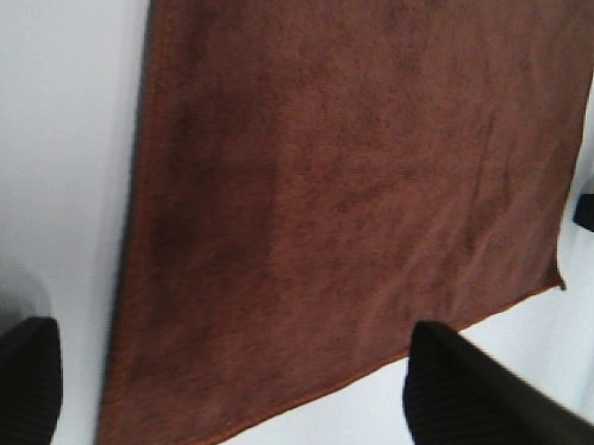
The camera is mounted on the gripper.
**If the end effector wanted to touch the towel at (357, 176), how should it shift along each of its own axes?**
0.042 meters to the right, 0.013 meters up, 0.085 meters forward

